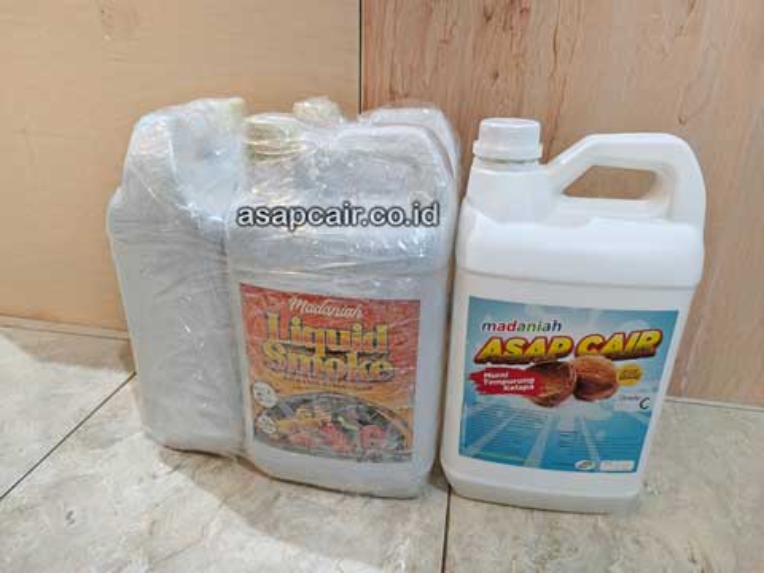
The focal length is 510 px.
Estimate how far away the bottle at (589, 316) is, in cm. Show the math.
Opposite edges: (594, 133), (554, 509)
Physical size ~ 31.5 cm
Apparent size = sqrt((594 - 554)**2 + (509 - 133)**2) = 378 px
Depth = focal length * physical size / apparent size = 510 * 31.5 / 378 = 42.5 cm
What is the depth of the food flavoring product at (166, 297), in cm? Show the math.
Opposite edges: (175, 104), (173, 448)
Physical size ~ 35.8 cm
Apparent size = sqrt((175 - 173)**2 + (448 - 104)**2) = 344 px
Depth = focal length * physical size / apparent size = 510 * 35.8 / 344 = 53.1 cm
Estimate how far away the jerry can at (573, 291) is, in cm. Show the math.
Opposite edges: (595, 133), (555, 510)
Physical size ~ 31.6 cm
Apparent size = sqrt((595 - 555)**2 + (510 - 133)**2) = 379 px
Depth = focal length * physical size / apparent size = 510 * 31.6 / 379 = 42.5 cm
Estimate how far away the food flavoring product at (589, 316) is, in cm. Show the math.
Opposite edges: (594, 133), (554, 509)
Physical size ~ 31.5 cm
Apparent size = sqrt((594 - 554)**2 + (509 - 133)**2) = 378 px
Depth = focal length * physical size / apparent size = 510 * 31.5 / 378 = 42.5 cm
